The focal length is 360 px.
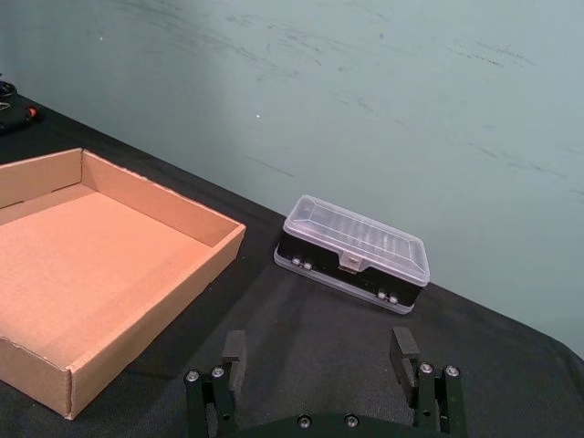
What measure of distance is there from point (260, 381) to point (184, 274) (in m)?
0.094

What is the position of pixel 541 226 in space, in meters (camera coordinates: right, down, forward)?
(0.438, 0.012, 0.622)

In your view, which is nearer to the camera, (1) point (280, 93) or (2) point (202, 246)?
(2) point (202, 246)

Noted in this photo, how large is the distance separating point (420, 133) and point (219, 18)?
1.434ft

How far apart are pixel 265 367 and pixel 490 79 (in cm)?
56.5

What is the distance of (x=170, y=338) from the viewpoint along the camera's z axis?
10.24 inches

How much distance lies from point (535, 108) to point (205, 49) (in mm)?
600

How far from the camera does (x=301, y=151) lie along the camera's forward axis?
72.4 cm

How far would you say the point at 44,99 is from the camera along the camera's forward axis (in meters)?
0.913

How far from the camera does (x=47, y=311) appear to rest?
0.245 meters

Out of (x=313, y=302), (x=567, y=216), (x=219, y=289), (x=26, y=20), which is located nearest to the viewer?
(x=219, y=289)

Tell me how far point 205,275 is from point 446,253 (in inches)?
21.52

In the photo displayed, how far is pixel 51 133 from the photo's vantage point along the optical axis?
0.473 metres

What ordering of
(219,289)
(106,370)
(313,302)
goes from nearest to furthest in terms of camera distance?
1. (106,370)
2. (219,289)
3. (313,302)

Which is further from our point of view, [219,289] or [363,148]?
[363,148]

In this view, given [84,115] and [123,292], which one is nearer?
[123,292]

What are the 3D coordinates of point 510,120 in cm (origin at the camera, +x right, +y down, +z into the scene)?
(35.8, -16.1, 58.1)

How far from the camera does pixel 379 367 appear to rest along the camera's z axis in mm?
301

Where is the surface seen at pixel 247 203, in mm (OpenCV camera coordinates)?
(-57, -21, 474)

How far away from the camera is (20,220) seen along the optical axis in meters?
0.312

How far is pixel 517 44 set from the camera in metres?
0.542

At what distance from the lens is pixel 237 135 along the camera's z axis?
0.759 metres

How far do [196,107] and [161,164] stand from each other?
1.057 feet
